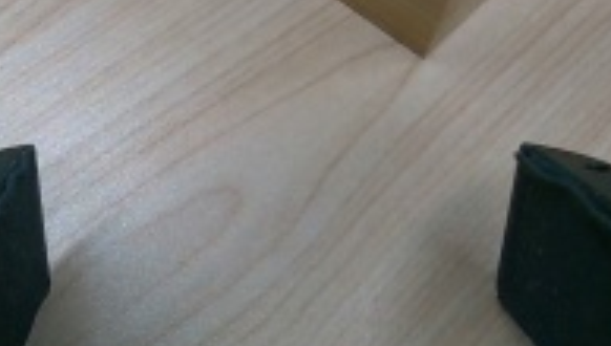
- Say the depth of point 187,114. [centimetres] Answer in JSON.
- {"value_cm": 11.5}
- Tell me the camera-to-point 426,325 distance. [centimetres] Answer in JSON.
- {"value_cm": 10.2}
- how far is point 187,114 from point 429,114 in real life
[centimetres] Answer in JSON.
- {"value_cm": 4.1}
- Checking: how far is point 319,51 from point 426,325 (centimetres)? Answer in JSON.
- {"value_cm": 5.1}
